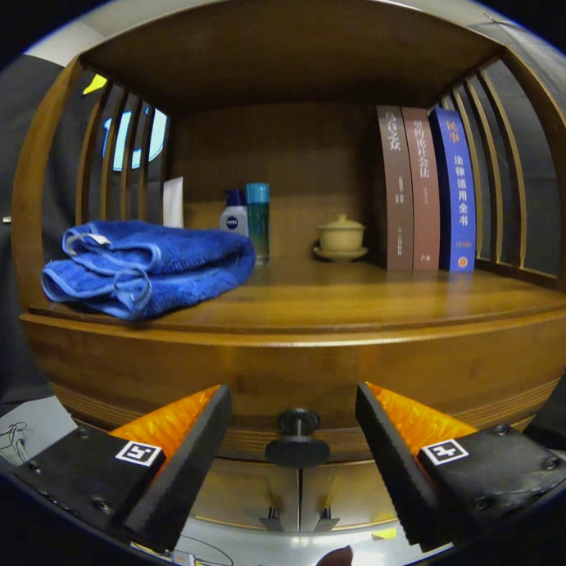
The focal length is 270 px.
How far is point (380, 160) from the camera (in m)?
0.320
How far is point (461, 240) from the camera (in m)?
0.300
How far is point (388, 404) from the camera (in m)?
0.113
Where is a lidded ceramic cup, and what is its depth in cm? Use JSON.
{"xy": [341, 238], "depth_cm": 39.0}
